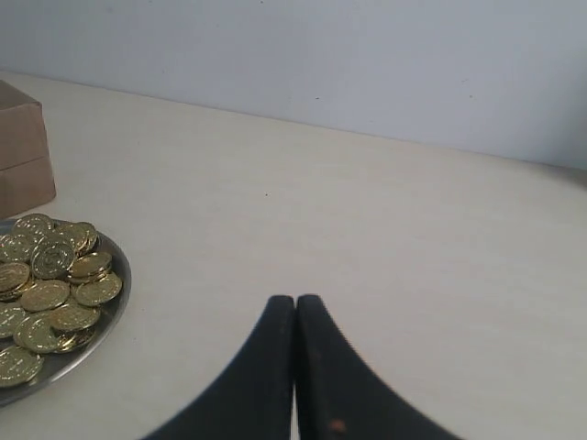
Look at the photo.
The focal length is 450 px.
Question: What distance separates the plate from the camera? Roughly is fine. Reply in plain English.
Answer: I'd estimate 33 centimeters.

